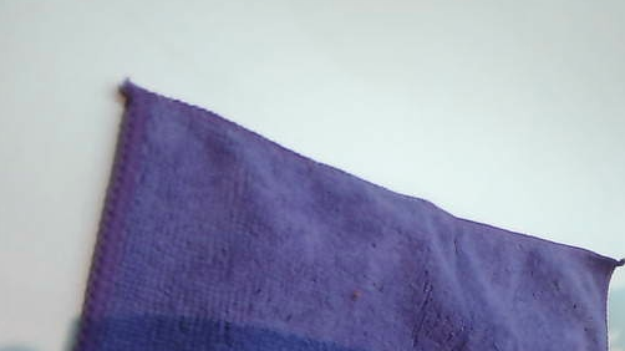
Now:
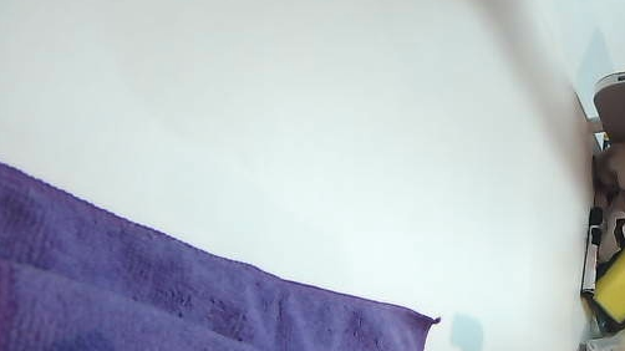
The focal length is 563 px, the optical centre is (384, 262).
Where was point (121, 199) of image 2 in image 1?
[304, 139]
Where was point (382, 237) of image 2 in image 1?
[554, 173]
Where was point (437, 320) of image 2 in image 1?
[622, 262]
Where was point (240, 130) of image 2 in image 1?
[406, 64]
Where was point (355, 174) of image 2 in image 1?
[521, 106]
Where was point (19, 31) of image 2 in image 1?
out of view
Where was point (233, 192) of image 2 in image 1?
[403, 129]
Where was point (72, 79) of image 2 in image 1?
[253, 22]
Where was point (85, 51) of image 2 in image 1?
out of view
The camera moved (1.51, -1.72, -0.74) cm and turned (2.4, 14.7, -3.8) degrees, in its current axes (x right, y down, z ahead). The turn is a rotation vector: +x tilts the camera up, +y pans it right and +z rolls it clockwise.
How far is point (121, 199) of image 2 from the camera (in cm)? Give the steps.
Match in image 1: (304, 139)
Lens distortion: small
With the camera's turn undone = (304, 139) rotated by (-2.4, -14.7, 3.8) degrees = (157, 145)
Parallax in y = 145 - 199 = -54 px
Pixels from centre = 145 - 262 = -117 px
Depth = (focal length × move down - pixels from centre × move ahead) / parallax = (563 × (-1.72) - (-117) × (-0.74)) / (-54) = (-968.36 - 86.58) / (-54) = -1054.94 / (-54) = 19.5 cm
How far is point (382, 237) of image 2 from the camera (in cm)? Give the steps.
Match in image 1: (554, 173)
Lens distortion: small
With the camera's turn undone = (554, 173) rotated by (-2.4, -14.7, 3.8) degrees = (409, 207)
Parallax in y = 207 - 237 = -30 px
Pixels from centre = 207 - 262 = -55 px
Depth = (focal length × move down - pixels from centre × move ahead) / parallax = (563 × (-1.72) - (-55) × (-0.74)) / (-30) = (-968.36 - 40.7) / (-30) = -1009.06 / (-30) = 33.6 cm
